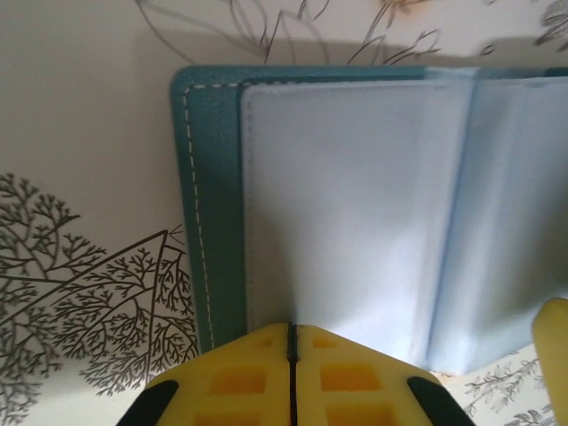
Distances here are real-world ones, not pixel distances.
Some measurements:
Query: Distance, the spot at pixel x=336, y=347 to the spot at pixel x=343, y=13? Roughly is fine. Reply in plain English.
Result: roughly 0.07 metres
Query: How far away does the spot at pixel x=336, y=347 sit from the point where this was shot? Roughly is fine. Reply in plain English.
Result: 0.08 metres or so.
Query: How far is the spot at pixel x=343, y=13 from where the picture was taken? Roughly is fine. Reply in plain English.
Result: Depth: 0.08 metres.
